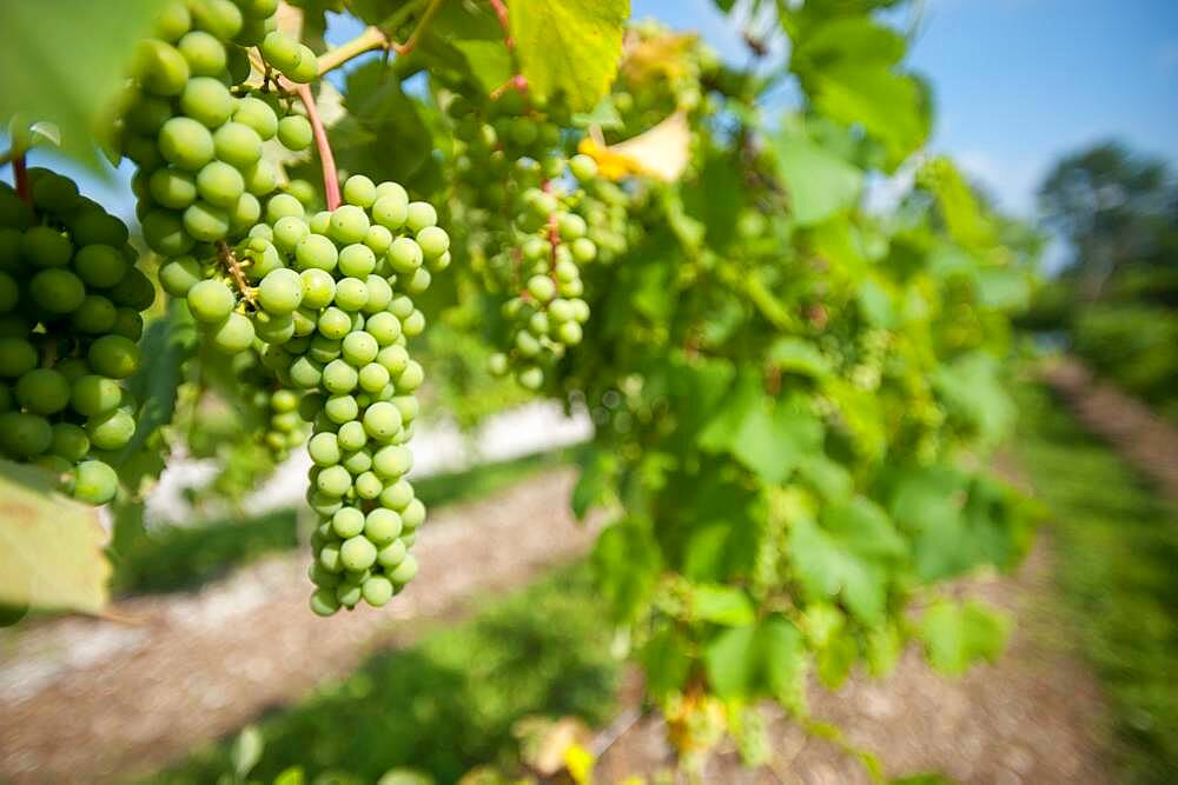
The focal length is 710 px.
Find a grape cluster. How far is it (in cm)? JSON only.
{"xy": [337, 363], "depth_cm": 26.5}
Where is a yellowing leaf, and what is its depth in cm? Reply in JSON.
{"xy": [646, 152], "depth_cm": 40.5}
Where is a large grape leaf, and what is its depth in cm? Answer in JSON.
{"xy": [862, 80], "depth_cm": 48.8}
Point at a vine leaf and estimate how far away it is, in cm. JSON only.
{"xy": [847, 556], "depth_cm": 62.9}
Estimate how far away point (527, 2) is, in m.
0.28
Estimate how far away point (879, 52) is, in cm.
47.1
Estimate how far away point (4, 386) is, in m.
0.23
